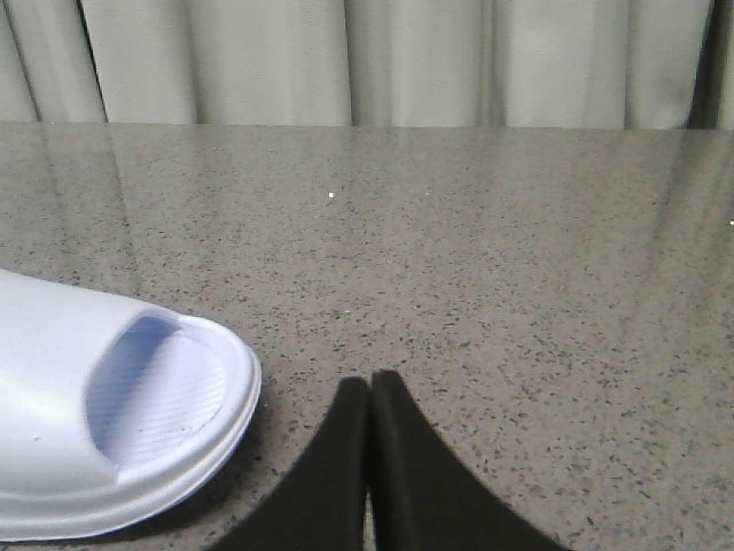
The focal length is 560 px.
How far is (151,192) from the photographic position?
0.425 meters

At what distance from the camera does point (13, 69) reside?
1.981ft

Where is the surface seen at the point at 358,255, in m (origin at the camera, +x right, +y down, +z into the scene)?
(-0.008, -0.005, 0.335)

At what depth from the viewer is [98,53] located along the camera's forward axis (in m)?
0.590

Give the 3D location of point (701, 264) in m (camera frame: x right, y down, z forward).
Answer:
(0.190, 0.001, 0.326)

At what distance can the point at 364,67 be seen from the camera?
584 millimetres

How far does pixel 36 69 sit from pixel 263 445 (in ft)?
1.902

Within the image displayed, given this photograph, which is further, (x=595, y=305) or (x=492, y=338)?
(x=595, y=305)

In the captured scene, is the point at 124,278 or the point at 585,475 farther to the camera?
the point at 124,278

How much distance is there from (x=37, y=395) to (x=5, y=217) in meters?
0.274

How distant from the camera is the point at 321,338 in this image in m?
0.260

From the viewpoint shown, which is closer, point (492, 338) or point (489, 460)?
point (489, 460)

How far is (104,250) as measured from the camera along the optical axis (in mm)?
338

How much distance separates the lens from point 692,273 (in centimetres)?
31.6

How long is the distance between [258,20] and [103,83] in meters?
0.183

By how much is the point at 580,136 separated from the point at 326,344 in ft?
1.374

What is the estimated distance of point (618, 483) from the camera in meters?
0.188

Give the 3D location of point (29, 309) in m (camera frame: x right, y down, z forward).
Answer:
(-0.116, 0.016, 0.193)

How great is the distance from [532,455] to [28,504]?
158 millimetres

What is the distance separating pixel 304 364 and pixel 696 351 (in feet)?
0.572

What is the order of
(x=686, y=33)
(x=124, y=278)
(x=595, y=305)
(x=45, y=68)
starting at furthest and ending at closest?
(x=45, y=68), (x=686, y=33), (x=124, y=278), (x=595, y=305)

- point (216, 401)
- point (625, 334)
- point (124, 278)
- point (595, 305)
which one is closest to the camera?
point (216, 401)

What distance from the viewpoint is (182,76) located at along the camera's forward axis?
596 millimetres
